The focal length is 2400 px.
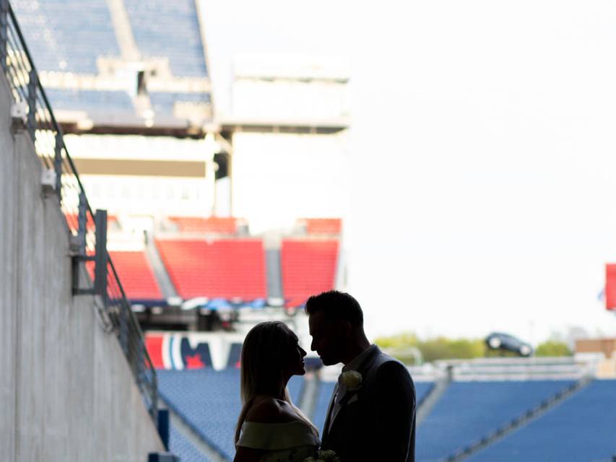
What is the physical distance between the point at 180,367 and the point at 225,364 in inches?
62.6

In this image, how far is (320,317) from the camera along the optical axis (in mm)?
7250

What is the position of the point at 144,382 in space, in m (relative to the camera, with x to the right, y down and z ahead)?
(-1.51, 1.41, 22.17)

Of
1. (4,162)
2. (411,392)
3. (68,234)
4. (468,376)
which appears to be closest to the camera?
(411,392)

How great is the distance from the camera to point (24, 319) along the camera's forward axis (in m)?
14.3

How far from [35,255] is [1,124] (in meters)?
1.40

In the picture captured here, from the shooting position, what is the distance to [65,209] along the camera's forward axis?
1724 cm

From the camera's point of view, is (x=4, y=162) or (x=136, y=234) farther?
(x=136, y=234)

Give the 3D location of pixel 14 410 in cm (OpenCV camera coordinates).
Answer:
(-170, 104, 1389)

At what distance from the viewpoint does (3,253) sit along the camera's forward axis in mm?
13526

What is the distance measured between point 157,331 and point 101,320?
2382 inches

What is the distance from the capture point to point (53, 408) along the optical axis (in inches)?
614

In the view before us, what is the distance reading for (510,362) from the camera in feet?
258

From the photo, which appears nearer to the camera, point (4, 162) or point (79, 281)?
point (4, 162)

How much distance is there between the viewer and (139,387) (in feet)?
69.9

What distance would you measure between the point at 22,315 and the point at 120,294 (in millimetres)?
6282

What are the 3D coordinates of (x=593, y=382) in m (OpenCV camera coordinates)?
(7.92, 4.20, 66.65)

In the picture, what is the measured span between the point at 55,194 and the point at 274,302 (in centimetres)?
6090

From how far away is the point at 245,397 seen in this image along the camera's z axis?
7.27m

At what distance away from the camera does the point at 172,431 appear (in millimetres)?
57115

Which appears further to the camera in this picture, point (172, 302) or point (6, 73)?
point (172, 302)

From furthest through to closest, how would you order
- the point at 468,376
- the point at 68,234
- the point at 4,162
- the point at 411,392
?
the point at 468,376 > the point at 68,234 > the point at 4,162 > the point at 411,392

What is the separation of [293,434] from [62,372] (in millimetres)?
9058
